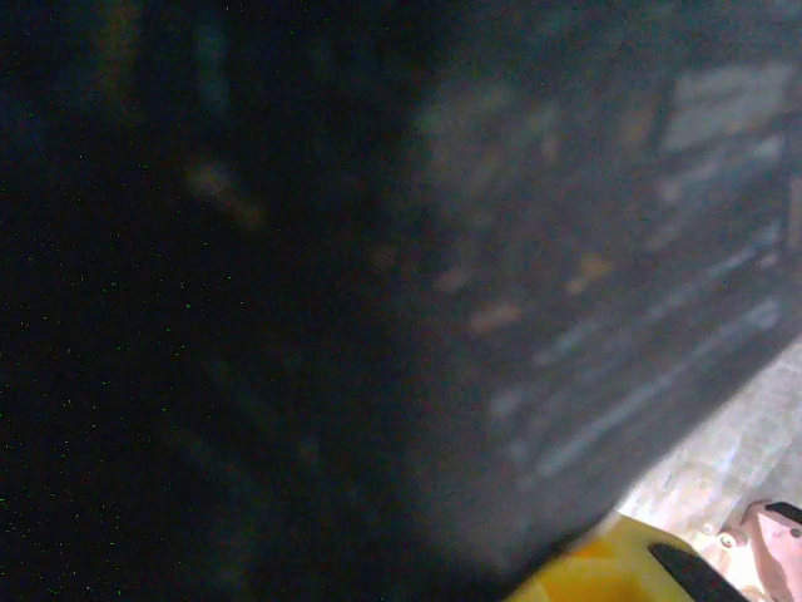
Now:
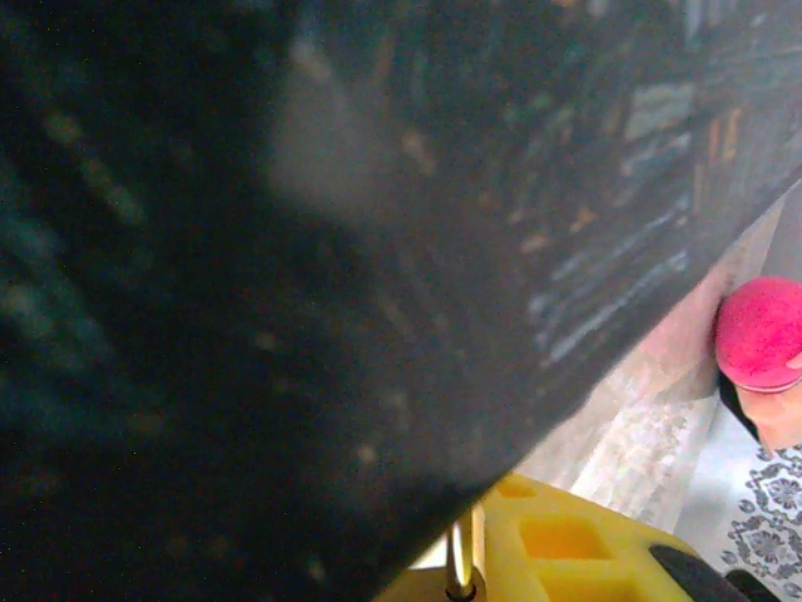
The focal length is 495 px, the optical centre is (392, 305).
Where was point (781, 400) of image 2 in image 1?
out of view
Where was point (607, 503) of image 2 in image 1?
[733, 449]
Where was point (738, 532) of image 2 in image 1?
out of view
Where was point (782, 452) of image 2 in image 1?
out of view
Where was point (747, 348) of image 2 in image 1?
out of view
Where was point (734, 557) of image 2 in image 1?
out of view
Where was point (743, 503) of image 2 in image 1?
out of view
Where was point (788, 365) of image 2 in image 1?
out of view
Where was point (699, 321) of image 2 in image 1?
out of view
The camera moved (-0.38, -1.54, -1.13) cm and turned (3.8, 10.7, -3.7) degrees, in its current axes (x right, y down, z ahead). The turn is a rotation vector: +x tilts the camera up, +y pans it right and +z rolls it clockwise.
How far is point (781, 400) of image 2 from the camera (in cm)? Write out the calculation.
Same point in image 1: out of view, so can't triangulate
Depth by eye ≈ 39.8 cm
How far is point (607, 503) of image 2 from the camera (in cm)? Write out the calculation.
Same point in image 1: (733, 449)
Lens distortion: small
Without the rotation = (733, 449) rotated by (-3.8, -10.7, 3.7) degrees = (607, 486)
Shift in y = 486 − 503 = -17 px
Pixels from centre = 486 − 305 = 181 px
Depth = (focal length × move down − pixels from centre × move ahead) ÷ shift = (495 × (-1.54) − 181 × (-1.13)) ÷ (-17) = (-762.3 − (-204.53)) ÷ (-17) = -557.77 ÷ (-17) = 32.8 cm
